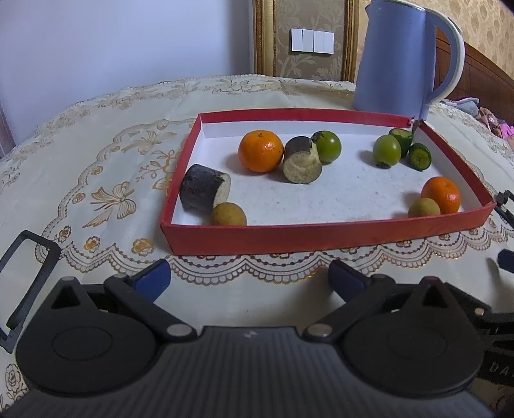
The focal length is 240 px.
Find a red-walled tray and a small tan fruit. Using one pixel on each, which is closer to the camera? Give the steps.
Red-walled tray: pixel (359, 205), depth ≈ 19.9 cm
Small tan fruit: pixel (225, 213), depth ≈ 16.2 cm
Depths: 16.2 < 19.9
Answer: small tan fruit
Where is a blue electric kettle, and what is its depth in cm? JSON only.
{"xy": [397, 70], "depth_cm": 28.8}
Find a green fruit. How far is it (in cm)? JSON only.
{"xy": [327, 142], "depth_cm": 22.6}
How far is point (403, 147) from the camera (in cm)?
24.2
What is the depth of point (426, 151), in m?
0.221
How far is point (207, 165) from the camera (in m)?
0.248
